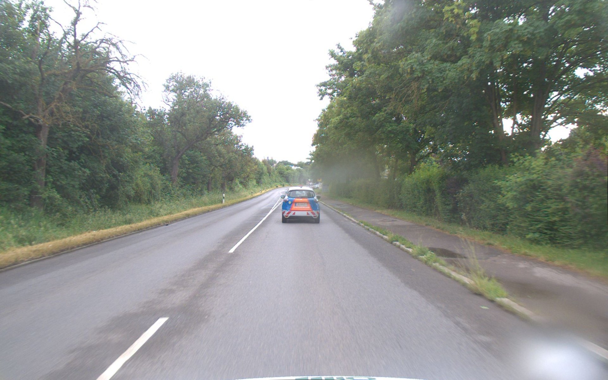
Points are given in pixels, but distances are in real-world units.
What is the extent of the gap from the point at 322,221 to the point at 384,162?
2152 centimetres

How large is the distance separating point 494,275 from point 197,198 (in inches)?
1451

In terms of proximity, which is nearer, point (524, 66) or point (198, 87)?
point (524, 66)

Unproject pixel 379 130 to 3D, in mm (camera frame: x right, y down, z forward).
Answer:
(4678, -3580, 33967)

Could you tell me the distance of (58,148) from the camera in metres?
20.9

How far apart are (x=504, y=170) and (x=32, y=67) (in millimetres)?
17373

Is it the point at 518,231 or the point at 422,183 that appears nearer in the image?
the point at 518,231

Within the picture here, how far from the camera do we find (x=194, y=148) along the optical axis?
145 ft

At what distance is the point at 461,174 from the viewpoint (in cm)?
2069

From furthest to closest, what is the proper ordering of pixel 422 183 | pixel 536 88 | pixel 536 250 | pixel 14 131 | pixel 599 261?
pixel 422 183
pixel 14 131
pixel 536 88
pixel 536 250
pixel 599 261

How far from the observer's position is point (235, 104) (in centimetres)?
4082

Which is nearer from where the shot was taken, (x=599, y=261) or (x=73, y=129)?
(x=599, y=261)

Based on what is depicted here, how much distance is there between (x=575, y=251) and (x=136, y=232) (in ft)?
47.6

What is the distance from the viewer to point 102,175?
2624 cm

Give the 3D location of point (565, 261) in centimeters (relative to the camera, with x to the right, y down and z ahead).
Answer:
(488, 136, 975)

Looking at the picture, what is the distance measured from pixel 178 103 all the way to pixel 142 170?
297 inches

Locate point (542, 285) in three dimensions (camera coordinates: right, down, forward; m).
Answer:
(3.64, 1.46, 7.98)

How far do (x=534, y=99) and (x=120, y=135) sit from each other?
57.9 feet

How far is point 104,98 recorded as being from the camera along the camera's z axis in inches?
933

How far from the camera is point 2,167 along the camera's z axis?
18.2 m

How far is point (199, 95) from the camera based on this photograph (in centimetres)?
3951

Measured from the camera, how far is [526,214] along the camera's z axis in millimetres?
13699

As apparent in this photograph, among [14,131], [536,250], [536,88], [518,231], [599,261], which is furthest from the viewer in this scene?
[14,131]
